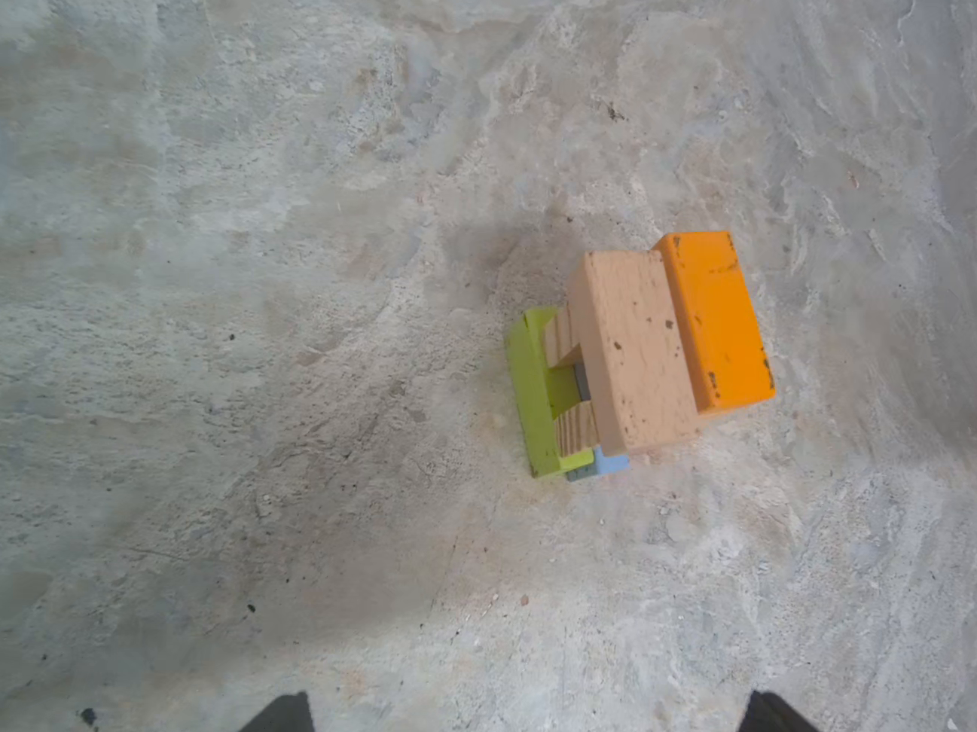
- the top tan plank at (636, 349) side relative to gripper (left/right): right
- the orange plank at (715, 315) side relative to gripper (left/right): right
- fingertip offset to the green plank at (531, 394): right: 0 cm, up: 1 cm, forward: 13 cm
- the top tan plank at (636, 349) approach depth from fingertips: 9 cm
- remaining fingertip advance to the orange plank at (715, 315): 11 cm
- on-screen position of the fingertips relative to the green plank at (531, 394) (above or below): below
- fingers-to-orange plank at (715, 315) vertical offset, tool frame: up: 4 cm
